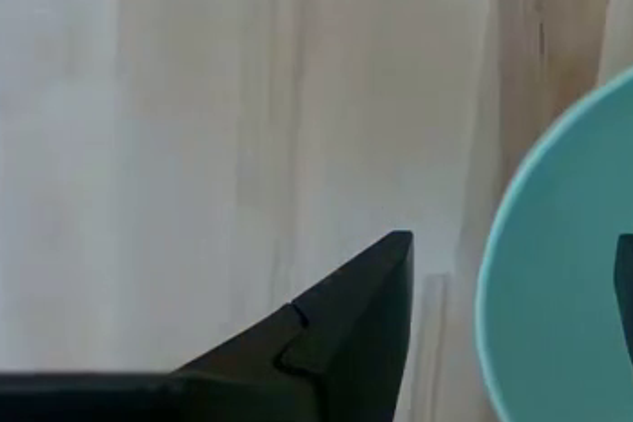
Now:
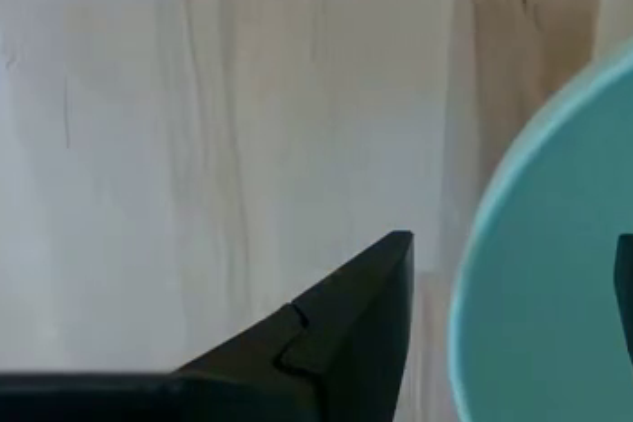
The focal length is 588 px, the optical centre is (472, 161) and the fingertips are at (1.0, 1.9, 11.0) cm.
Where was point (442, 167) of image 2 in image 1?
[465, 180]
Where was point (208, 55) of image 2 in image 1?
[282, 79]
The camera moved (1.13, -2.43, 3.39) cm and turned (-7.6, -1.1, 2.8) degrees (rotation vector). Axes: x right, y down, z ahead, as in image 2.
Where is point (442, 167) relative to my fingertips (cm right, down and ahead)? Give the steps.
In image 1: (465, 180)
Lens distortion: small
With the camera's turn undone = (465, 180) rotated by (7.6, 1.1, -2.8) degrees = (475, 102)
Shift in y = 102 - 167 = -65 px
Pixels from centre = 102 - 161 = -59 px
Depth = (focal length × move down - pixels from centre × move ahead) / shift = (588 × (-2.43) - (-59) × 3.39) / (-65) = (-1428.84 - (-200.01)) / (-65) = -1228.83 / (-65) = 18.9 cm
Right of the camera = (x - centre x) × depth / focal length = (442 - 472) × 18.9 / 588 = -1.0 cm
Down from the camera = (y - centre y) × depth / focal length = (167 - 161) × 18.9 / 588 = 0.2 cm
Offset = (right, down, depth) - fingertips = (-1.0, 0.2, 18.9) - (1.0, 1.9, 11.0) = (-2.0, -1.7, 7.9) cm
Would the fingertips close on that exact spot? no
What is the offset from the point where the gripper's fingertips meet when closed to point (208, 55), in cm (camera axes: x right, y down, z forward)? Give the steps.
In image 1: (282, 79)
Lens distortion: small
With the camera's turn undone = (282, 79) rotated by (7.6, 1.1, -2.8) degrees = (284, 8)
Shift in x = 284 - 208 = 76 px
Pixels from centre = 284 - 472 = -188 px
Depth = (focal length × move right - pixels from centre × move ahead) / shift = (588 × 1.13 - (-188) × 3.39) / 76 = (664.44 - (-637.32)) / 76 = 1301.76 / 76 = 17.1 cm
Right of the camera = (x - centre x) × depth / focal length = (208 - 472) × 17.1 / 588 = -7.7 cm
Down from the camera = (y - centre y) × depth / focal length = (55 - 161) × 17.1 / 588 = -3.1 cm
Offset = (right, down, depth) - fingertips = (-7.7, -3.1, 17.1) - (1.0, 1.9, 11.0) = (-8.7, -5.0, 6.1) cm
Would the fingertips close on that exact spot? no
